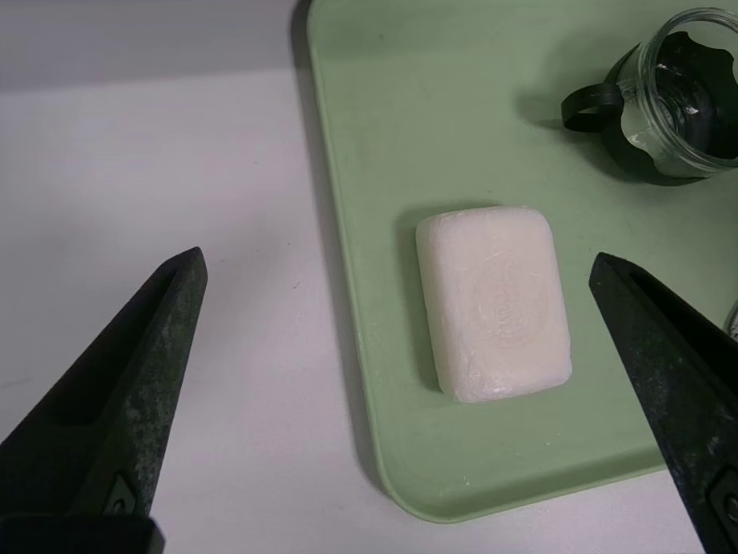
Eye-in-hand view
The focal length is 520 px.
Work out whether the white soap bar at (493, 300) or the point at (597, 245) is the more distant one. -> The point at (597, 245), I'd say.
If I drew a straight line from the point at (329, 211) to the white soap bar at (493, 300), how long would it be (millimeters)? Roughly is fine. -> Estimated: 88 mm.
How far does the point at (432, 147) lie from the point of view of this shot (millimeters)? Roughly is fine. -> Around 264 mm.
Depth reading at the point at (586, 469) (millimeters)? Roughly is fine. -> Its depth is about 259 mm.
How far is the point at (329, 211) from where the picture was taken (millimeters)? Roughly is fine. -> Looks like 251 mm.
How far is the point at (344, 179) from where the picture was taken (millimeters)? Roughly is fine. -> 252 mm.
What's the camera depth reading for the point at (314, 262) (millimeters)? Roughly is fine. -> Roughly 247 mm.
